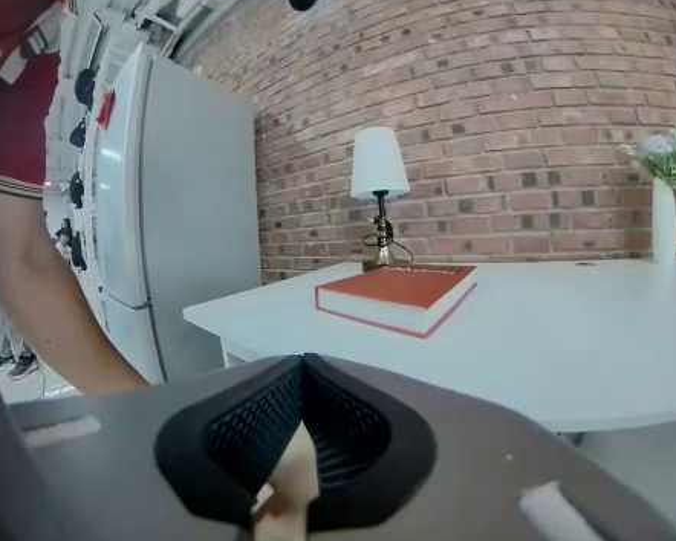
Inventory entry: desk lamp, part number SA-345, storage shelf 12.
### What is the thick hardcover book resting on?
The book is resting on the table.

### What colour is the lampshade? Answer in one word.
White

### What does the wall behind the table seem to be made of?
Red brick

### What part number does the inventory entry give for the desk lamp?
The part number given for the desk lamp is SA-345.

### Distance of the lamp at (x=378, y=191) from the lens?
about 57.1 centimetres

